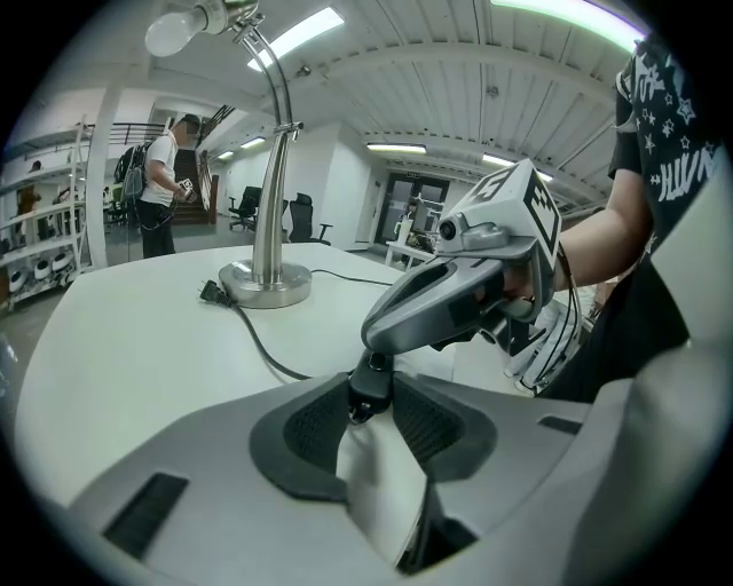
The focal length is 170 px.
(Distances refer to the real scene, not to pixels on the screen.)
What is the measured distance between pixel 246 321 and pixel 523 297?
0.292 m

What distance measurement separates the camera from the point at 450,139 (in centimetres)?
249.0

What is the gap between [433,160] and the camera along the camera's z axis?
3.390 meters

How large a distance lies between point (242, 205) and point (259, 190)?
2.036 feet

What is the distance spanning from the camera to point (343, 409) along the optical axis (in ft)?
0.288

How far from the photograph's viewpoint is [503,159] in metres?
2.038

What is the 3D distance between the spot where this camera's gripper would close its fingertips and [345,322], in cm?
13.7

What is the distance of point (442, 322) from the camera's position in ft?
0.339

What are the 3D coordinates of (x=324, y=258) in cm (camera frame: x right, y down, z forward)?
(-14.0, -10.6, 54.0)

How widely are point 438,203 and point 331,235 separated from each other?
304.8 cm

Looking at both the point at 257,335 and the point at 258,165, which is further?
the point at 258,165

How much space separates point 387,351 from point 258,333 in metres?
0.149

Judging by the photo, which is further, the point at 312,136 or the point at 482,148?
the point at 312,136

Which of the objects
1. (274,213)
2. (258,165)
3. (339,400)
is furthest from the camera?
(258,165)

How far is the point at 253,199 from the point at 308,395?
15.303 feet

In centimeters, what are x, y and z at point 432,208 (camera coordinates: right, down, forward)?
(178.4, -229.6, 439.3)

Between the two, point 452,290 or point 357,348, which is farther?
point 357,348

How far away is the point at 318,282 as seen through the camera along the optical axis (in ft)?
1.146

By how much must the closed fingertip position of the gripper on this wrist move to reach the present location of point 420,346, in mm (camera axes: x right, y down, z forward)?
(27, -16, 0)

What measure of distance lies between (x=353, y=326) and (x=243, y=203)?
15.841 feet

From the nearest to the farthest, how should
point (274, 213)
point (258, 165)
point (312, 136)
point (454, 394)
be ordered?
point (454, 394) < point (274, 213) < point (312, 136) < point (258, 165)

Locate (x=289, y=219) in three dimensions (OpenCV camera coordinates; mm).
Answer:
(-1492, -1360, 2961)

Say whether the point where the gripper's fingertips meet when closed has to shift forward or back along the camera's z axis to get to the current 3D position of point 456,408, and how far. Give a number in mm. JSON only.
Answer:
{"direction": "back", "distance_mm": 57}

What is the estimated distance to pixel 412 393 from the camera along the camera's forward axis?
0.076 metres

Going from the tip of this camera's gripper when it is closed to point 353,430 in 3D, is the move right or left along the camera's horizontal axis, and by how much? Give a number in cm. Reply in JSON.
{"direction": "left", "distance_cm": 1.9}

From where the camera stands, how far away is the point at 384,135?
2.983 metres

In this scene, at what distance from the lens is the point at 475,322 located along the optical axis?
0.342 ft
